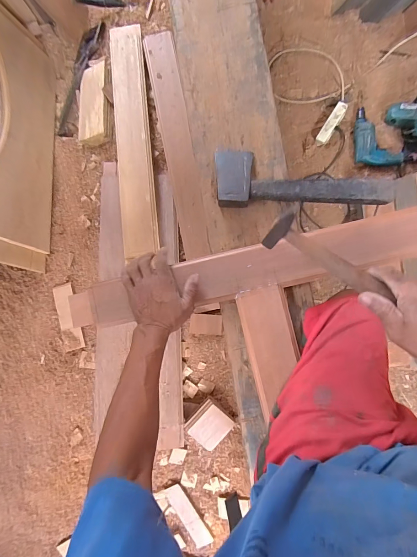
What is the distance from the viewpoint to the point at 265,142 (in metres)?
0.595

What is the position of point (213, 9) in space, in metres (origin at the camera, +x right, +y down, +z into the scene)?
(0.011, -0.537, 0.611)

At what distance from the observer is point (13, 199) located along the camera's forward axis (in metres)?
0.688

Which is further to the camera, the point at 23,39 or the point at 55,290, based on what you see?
the point at 23,39

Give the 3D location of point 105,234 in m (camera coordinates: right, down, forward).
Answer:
(-0.259, -0.110, 0.771)

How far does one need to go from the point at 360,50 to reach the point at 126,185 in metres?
1.076

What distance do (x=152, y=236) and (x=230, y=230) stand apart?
224 mm

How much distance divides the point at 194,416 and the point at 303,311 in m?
0.357

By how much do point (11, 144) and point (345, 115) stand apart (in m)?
1.128

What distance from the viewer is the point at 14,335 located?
2.236 ft

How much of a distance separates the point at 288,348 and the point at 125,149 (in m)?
0.625

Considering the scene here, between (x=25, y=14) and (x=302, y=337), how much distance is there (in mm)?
1158

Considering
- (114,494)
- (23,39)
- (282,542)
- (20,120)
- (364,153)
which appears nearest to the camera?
(282,542)

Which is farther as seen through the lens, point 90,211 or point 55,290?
point 90,211

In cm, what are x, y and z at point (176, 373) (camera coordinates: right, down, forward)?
(-7.4, 22.0, 71.2)

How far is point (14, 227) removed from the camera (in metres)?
0.685

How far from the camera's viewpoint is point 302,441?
441 mm

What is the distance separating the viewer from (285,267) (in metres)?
0.554

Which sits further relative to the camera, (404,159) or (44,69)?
(404,159)

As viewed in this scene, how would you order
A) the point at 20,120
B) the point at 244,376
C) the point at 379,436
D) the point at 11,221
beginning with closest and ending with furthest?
the point at 379,436 < the point at 244,376 < the point at 11,221 < the point at 20,120

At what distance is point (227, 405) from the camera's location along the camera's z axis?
0.731 m

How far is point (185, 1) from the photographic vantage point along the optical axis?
2.020 feet

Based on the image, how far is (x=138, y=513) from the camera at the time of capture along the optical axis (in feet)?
0.965
